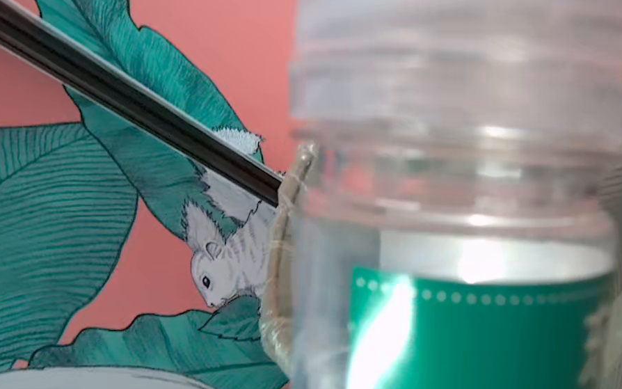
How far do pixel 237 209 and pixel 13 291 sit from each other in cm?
26.9

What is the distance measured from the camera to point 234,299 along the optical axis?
691 mm

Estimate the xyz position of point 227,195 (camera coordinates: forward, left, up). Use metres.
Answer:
(0.724, 0.112, -0.006)

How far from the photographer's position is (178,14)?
1.755 ft

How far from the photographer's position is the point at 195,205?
2.285 ft

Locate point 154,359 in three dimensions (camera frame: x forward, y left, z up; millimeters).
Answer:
(623, 187, -197)

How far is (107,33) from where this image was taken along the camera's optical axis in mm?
605

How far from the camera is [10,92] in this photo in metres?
0.627

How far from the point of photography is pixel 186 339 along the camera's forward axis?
647mm

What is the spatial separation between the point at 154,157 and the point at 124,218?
0.087 metres

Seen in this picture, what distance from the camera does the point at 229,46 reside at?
547 mm

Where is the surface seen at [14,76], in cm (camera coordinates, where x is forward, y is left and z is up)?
(63.3, 32.1, 11.8)

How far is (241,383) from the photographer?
665mm

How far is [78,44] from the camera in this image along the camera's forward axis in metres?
0.640
